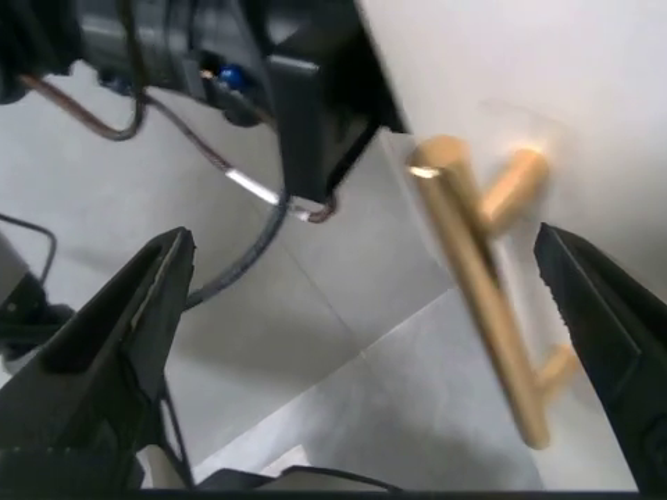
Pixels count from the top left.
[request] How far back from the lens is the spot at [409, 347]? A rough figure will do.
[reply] 90 cm
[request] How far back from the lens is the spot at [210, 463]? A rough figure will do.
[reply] 98 cm
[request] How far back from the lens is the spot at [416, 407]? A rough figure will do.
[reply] 83 cm
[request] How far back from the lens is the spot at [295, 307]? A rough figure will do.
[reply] 83 cm
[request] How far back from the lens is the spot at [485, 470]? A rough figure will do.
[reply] 70 cm
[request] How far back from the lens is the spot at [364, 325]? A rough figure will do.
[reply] 92 cm
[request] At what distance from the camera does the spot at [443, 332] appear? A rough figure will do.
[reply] 88 cm
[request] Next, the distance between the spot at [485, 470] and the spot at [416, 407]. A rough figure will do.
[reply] 16 cm
